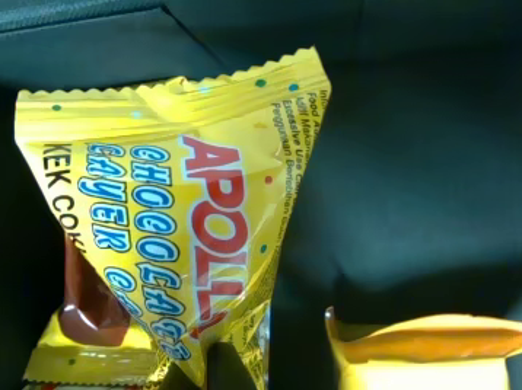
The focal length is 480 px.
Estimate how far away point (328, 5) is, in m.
0.104
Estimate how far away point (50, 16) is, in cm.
10.4
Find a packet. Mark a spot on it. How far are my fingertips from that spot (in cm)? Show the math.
Where the fingertips would meet: pixel (198, 381), depth: about 9.5 cm
Packet: pixel (166, 160), depth: about 8.1 cm
Forward = object depth - fingertip depth = 8.1 - 9.5 = -1.4 cm
Right of the fingertips: about -0.5 cm
Down from the fingertips: about -4.3 cm
Total distance = sqrt(forward^2 + right^2 + down^2) = sqrt((-1.4)^2 + (-0.5)^2 + (-4.3)^2) = 4.5 cm
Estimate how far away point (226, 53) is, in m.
0.135
